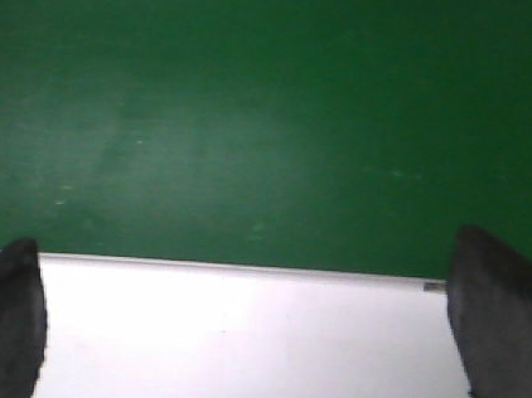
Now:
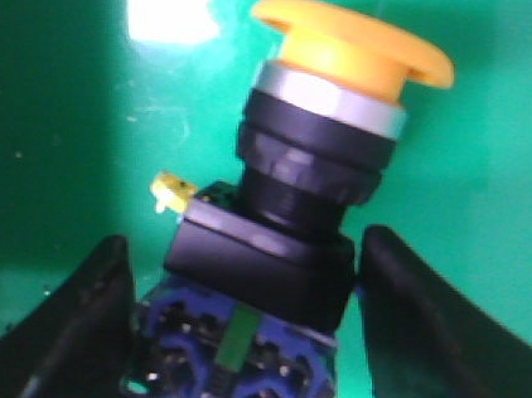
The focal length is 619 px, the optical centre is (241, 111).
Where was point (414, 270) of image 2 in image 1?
on the gripper
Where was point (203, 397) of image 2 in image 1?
out of view
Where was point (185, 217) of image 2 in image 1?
out of view
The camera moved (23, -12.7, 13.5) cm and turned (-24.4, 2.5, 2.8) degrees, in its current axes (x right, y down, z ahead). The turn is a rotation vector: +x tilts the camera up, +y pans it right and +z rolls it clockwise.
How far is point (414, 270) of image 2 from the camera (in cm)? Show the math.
In image 1: it moves with the camera, so can't triangulate
Depth by eye ≈ 9.6 cm
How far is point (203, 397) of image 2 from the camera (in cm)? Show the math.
In image 1: out of view, so can't triangulate
Depth by eye ≈ 9.7 cm
